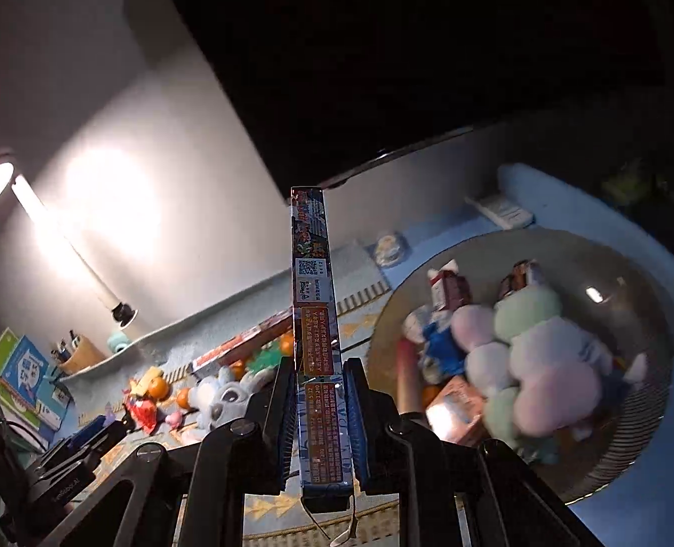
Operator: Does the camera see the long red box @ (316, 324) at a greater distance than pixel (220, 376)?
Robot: No
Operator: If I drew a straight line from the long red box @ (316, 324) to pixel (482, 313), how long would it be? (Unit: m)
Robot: 0.15 m
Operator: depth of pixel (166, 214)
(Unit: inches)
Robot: 17 in
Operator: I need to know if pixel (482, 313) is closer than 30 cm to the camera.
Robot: Yes
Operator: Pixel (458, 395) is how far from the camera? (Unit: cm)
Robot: 20 cm
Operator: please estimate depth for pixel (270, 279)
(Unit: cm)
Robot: 47 cm
